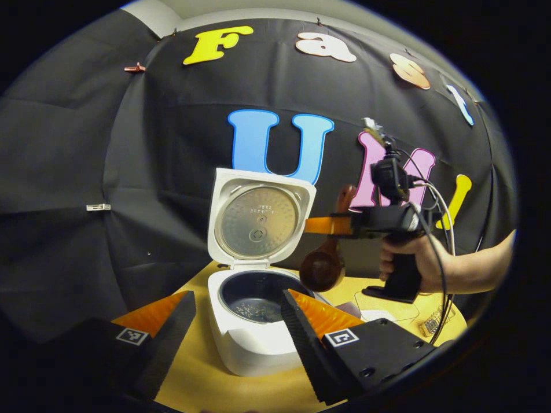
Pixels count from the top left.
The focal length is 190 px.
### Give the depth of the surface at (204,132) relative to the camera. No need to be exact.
around 550 mm

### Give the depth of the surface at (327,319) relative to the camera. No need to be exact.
around 92 mm

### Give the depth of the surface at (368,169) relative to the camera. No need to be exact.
around 554 mm

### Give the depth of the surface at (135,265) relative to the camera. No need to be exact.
around 534 mm

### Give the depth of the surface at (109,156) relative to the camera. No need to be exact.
around 428 mm

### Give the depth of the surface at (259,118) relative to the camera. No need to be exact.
around 527 mm

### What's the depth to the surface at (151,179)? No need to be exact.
around 582 mm

